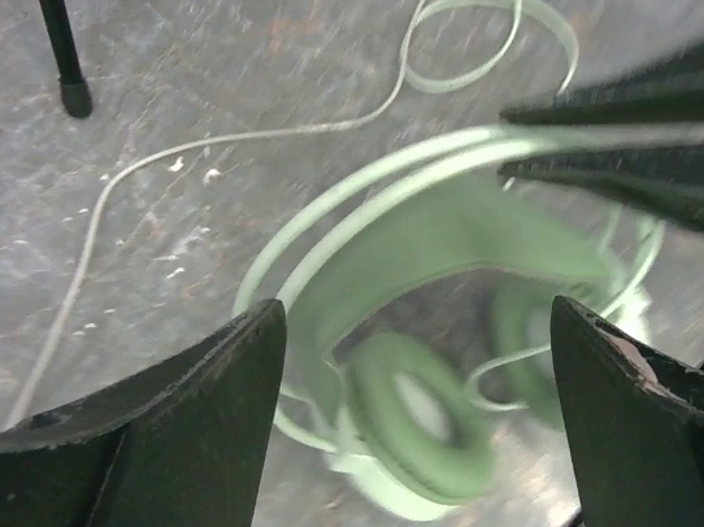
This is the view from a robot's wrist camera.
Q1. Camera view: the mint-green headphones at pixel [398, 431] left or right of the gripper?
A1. left

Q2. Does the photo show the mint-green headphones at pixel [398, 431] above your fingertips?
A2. no

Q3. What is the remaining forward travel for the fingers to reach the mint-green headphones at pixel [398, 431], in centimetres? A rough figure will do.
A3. 2cm

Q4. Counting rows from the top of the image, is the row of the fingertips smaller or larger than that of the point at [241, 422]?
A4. smaller

